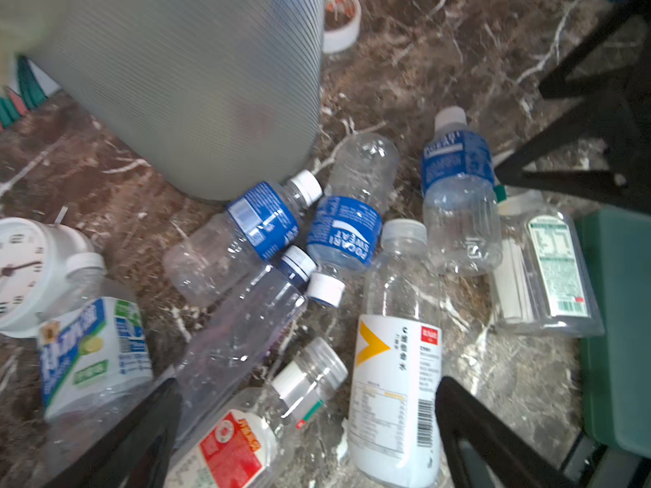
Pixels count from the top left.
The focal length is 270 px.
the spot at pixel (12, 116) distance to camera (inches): 14.8
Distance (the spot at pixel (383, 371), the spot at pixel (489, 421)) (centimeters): 13.8
